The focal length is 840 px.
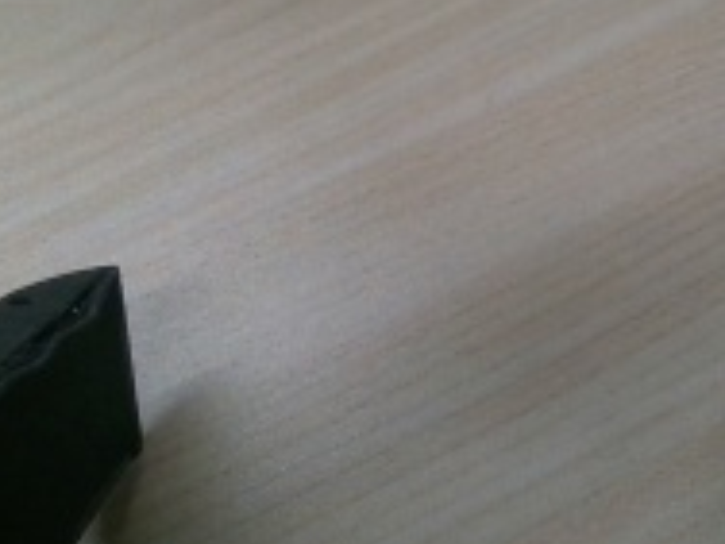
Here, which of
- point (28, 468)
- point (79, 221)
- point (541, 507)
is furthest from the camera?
point (79, 221)

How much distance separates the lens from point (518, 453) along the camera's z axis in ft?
0.33

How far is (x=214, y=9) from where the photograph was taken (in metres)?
0.13

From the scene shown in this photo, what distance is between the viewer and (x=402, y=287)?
11.0 cm

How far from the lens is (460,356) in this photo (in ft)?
0.34

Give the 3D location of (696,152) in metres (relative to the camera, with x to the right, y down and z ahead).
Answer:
(0.047, -0.017, 0.114)

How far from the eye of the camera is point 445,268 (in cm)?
11.1

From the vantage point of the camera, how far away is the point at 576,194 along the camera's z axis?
0.11m

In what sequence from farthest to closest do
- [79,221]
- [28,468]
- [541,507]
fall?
[79,221] → [541,507] → [28,468]

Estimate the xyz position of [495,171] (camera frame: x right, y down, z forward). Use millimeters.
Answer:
(19, -14, 116)

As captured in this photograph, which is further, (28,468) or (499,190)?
(499,190)

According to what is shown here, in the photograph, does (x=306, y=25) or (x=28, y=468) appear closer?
(x=28, y=468)

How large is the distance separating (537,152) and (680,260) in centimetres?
2.5

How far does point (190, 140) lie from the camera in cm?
12.3

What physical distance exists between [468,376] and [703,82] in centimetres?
5.7

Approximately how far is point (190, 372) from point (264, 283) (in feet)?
0.05

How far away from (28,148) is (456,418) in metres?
0.07

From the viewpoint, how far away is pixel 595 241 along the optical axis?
11.0cm

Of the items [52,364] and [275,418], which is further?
[275,418]

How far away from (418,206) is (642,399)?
3.9cm

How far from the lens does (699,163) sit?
0.11 m

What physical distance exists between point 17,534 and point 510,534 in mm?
52

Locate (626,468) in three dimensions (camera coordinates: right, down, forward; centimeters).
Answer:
(3.1, 2.3, 9.7)
